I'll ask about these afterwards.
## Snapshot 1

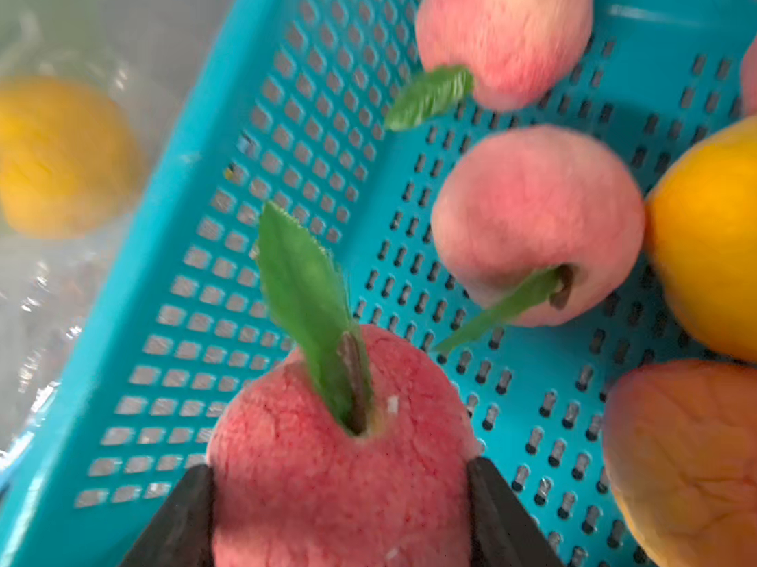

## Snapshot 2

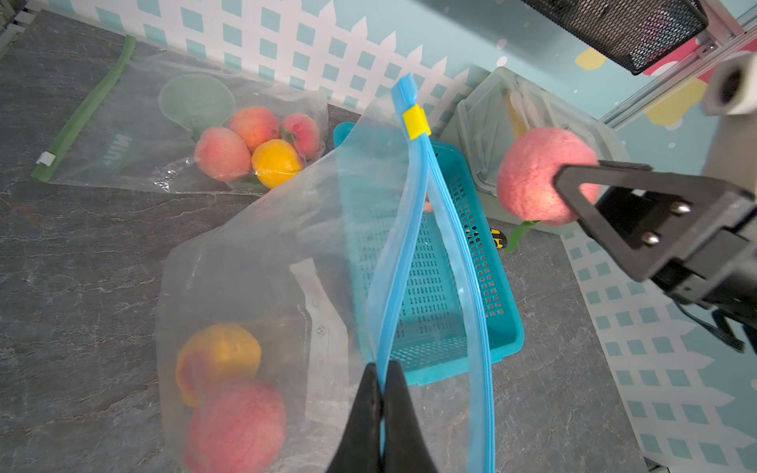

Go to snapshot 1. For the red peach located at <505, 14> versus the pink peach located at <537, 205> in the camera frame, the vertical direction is up.
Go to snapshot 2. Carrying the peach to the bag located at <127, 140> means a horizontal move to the left in the frame.
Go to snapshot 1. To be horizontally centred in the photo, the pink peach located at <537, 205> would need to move left.
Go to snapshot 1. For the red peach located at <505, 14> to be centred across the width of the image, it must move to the left.
